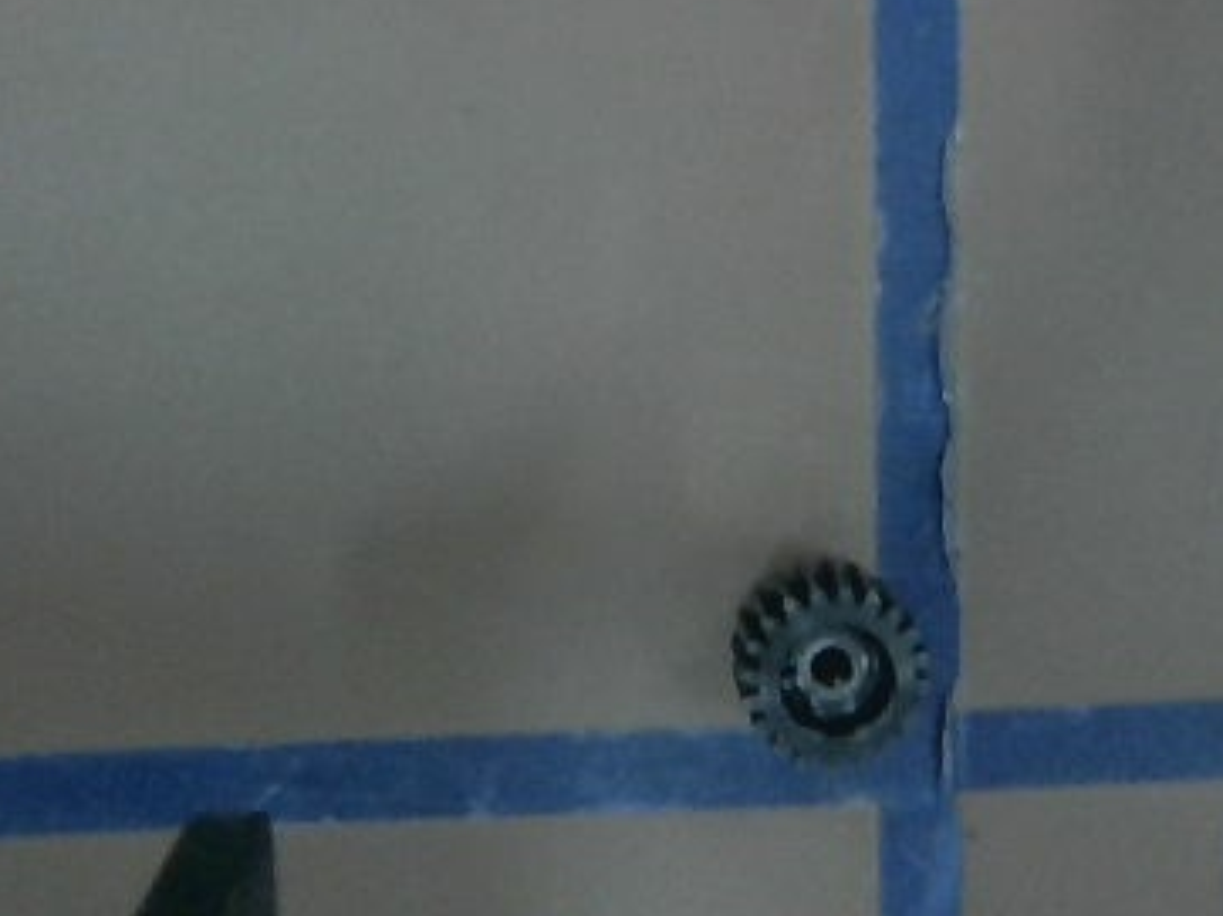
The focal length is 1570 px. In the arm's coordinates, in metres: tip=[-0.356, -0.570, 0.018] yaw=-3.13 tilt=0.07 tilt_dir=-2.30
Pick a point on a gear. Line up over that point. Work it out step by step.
Gear: pixel (826, 650)
Spot straight below the gripper: (715, 740)
Gap right in the picture ≈ 0.013 m
Gap up in the picture ≈ 0.012 m
Picture right, in the arm's axes = (cos(yaw), sin(yaw)) = (cos(-3.13), sin(-3.13)) = (-1.000, -0.012)
Picture up, in the arm's axes = (-sin(yaw), cos(yaw)) = (0.012, -1.000)
Move = gap right × picture right + gap up × picture up = 0.013 × (-1.000, -0.012) + 0.012 × (0.012, -1.000) = (-0.013, -0.012) m
Goal = tip + move = (-0.356, -0.570) + (-0.013, -0.012) = (-0.369, -0.582) m
Length of the move = √((-0.013)² + (-0.012)²) = 0.018 m
Lined up to begin with (within 0.02 m)? 0.018 < 0.02, so yes
